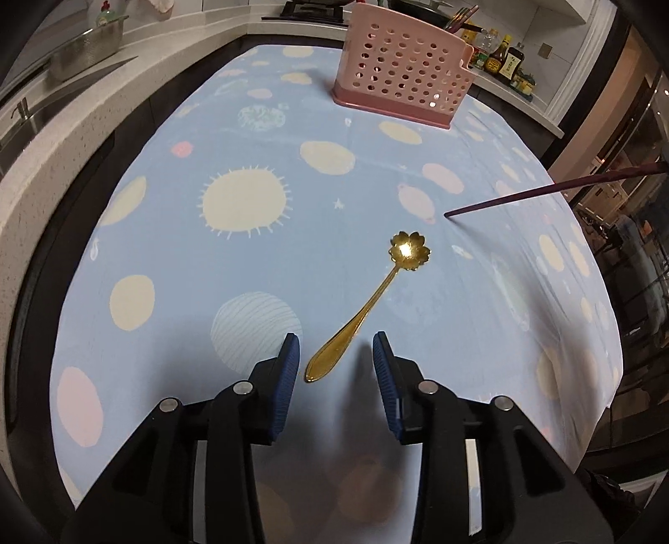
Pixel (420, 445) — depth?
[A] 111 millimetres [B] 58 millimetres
[A]
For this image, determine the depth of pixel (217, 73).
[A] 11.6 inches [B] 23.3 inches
[A]
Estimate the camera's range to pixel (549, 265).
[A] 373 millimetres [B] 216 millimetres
[B]
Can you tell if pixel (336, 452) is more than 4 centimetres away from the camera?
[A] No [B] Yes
[B]
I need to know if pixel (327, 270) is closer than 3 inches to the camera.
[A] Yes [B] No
[B]
